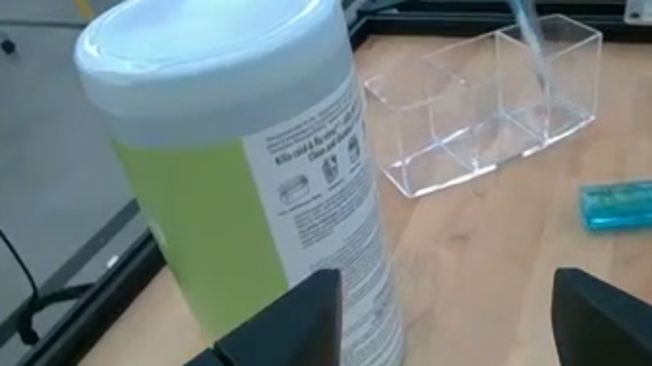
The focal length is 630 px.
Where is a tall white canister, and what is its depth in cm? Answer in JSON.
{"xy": [215, 61], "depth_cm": 21.1}
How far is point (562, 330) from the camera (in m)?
0.102
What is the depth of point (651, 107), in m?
0.524
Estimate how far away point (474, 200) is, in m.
0.460
